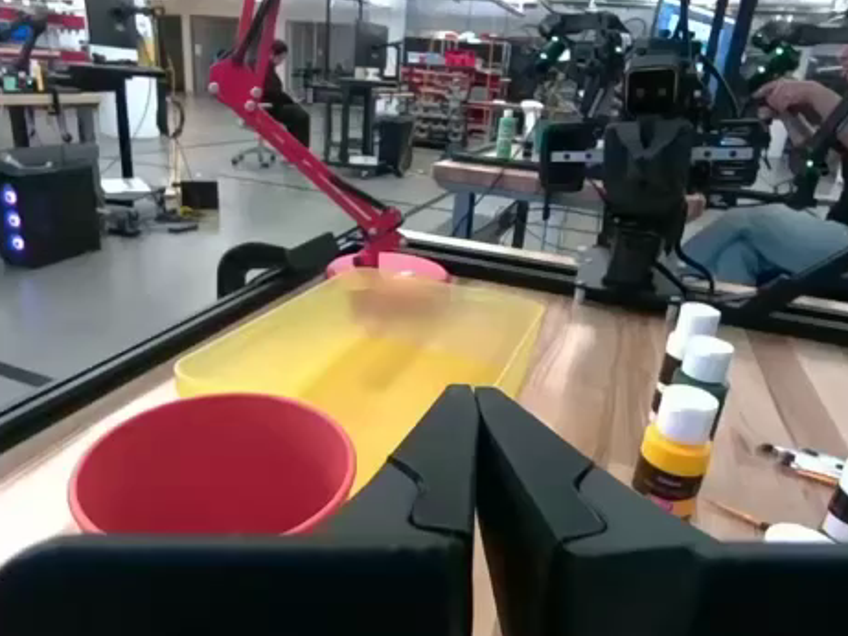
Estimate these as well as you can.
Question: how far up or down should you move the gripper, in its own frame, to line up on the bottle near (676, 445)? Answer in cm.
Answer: down 10.9

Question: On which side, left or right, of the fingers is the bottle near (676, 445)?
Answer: right

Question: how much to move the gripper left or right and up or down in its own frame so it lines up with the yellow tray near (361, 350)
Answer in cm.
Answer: left 6.5, down 15.4

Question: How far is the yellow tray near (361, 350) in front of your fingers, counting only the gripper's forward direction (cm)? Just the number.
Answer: 40.5

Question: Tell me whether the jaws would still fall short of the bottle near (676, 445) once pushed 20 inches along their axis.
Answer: no

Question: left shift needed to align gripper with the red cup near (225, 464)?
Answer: yes

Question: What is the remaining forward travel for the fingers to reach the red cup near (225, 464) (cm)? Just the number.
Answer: 10.3

